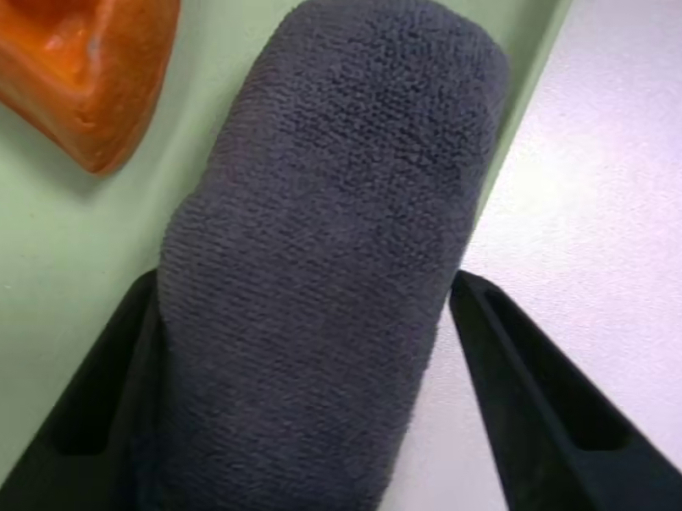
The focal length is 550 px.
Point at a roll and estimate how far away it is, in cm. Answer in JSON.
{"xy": [313, 297], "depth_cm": 10.1}
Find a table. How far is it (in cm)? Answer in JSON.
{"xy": [661, 211], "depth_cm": 13.2}
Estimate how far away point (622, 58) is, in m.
0.129
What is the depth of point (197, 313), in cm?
10.4
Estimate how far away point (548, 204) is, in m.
0.132
